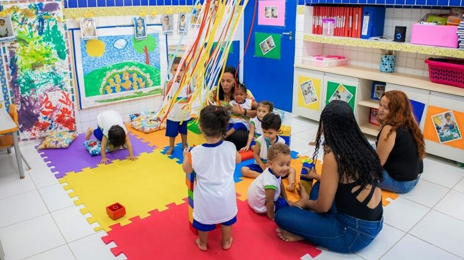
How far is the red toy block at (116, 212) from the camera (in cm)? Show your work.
Endpoints: (107, 215), (124, 207)
Actual span ≈ 14.8 cm
Apparent span = √((124 − 107)² + (215 − 207)²) = 19 px
Focal length ≈ 400 px
Depth = focal length × actual span ÷ apparent span = 400 × 14.8 ÷ 19 = 311.6 cm
